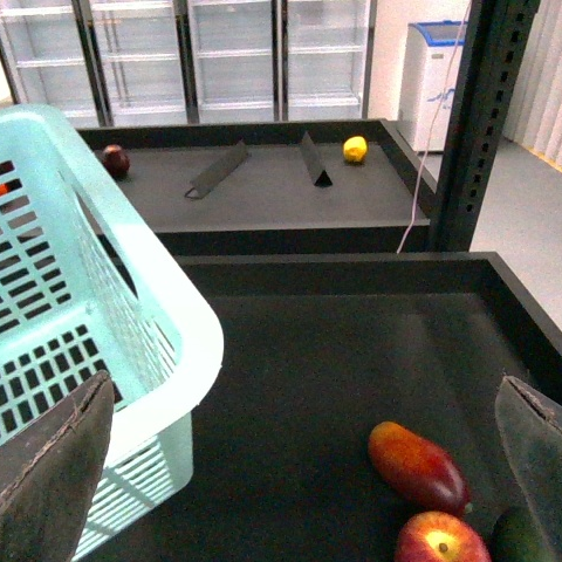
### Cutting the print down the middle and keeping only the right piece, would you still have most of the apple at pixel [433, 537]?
yes

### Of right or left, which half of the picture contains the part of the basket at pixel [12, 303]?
left

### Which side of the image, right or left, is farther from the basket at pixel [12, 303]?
right

